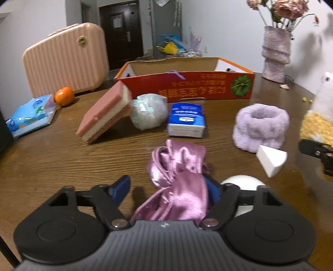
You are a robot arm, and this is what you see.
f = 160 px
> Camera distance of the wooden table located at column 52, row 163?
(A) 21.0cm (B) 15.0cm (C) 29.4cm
A
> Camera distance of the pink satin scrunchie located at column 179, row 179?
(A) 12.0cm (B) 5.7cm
A
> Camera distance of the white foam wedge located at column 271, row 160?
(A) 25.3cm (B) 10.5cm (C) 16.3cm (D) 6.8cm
C
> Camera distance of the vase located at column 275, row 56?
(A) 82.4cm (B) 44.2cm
B
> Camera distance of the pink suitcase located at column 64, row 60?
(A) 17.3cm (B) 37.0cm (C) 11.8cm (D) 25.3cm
B
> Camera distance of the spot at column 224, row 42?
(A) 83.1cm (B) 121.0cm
B
